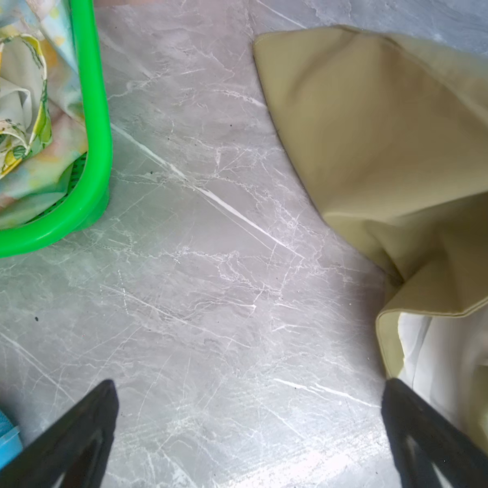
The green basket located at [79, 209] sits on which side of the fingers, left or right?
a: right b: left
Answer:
b
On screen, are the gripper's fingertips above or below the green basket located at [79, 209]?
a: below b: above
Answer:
a
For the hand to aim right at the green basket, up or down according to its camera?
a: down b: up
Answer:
b
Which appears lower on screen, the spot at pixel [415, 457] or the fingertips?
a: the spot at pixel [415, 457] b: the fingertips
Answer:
a
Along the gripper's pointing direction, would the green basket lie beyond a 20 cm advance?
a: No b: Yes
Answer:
a
